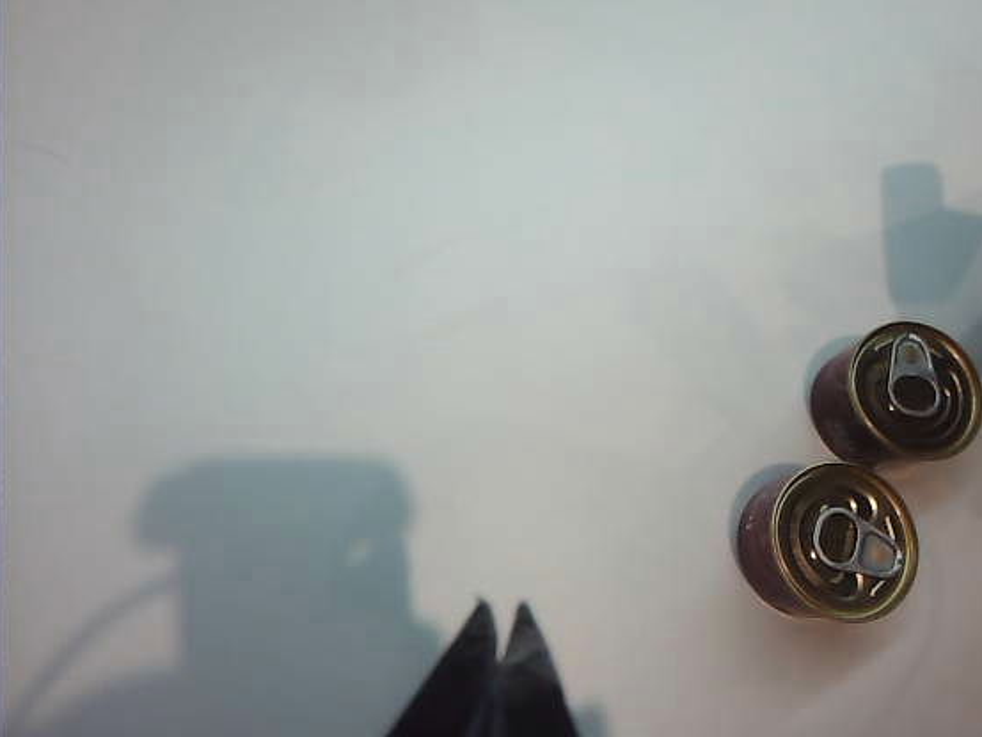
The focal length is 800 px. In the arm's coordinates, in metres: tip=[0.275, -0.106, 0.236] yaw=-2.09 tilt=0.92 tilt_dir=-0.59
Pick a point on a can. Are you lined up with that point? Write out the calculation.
Can: pixel (826, 546)
Going straight down, the gripper lands at: (485, 654)
Error right in the image ≈ 0.115 m
Error up in the image ≈ 0.037 m
Image right, in the arm's axes = (cos(yaw), sin(yaw)) = (cos(-2.09), sin(-2.09)) = (-0.496, -0.868)
Image up, in the arm's axes = (-sin(yaw), cos(yaw)) = (0.868, -0.496)
Move = error right · image right + error up · image up = 0.115 · (-0.496, -0.868) + 0.037 · (0.868, -0.496) = (-0.025, -0.118) m
Goal = tip + move = (0.275, -0.106) + (-0.025, -0.118) = (0.250, -0.224) m
Length of the move = √((-0.025)² + (-0.118)²) = 0.121 m
Lined up (within 0.02 m)? 0.121 ≥ 0.02, so no
